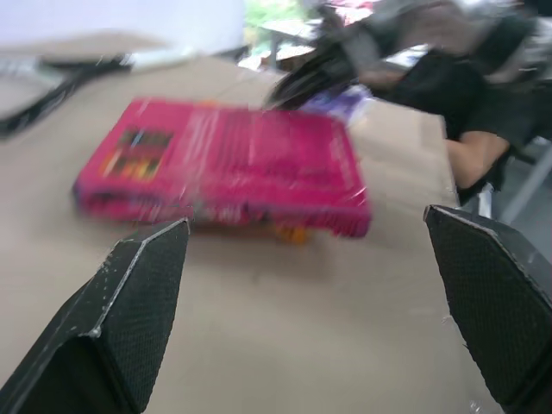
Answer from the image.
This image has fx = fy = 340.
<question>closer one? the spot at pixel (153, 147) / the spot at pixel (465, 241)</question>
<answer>the spot at pixel (465, 241)</answer>
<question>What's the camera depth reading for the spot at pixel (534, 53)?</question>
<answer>305 mm</answer>
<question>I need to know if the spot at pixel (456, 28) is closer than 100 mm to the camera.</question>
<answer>nope</answer>
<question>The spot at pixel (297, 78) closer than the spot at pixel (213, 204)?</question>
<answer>nope</answer>
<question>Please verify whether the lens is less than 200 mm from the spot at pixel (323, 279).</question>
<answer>nope</answer>
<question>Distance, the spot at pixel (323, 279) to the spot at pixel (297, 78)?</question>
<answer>225 mm</answer>
